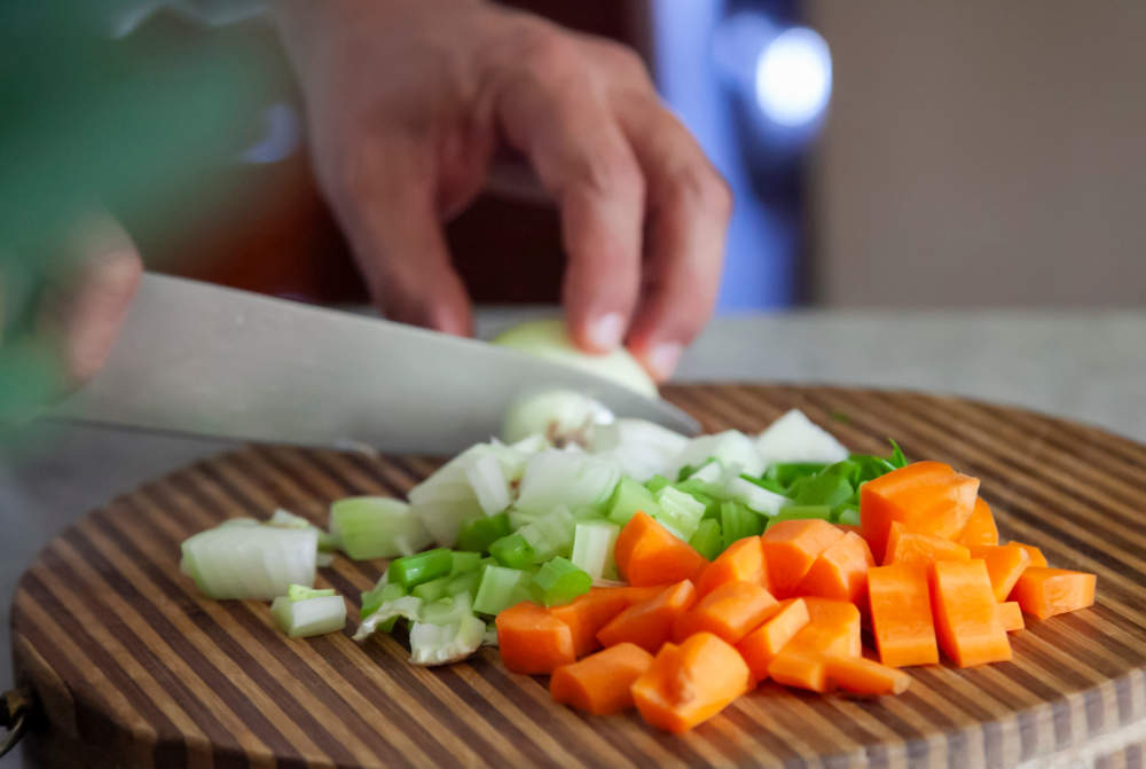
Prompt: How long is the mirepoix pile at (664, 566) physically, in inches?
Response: approx. 8.7 inches

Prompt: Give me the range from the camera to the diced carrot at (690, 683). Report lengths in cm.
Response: approx. 38.5 centimeters

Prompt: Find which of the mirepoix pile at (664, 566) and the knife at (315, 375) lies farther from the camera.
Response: the knife

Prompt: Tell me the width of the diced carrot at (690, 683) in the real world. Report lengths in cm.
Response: approx. 2.5 centimeters

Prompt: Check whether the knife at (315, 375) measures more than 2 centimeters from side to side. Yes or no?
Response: yes

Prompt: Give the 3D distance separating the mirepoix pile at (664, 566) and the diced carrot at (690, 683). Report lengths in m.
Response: approx. 0.053 meters

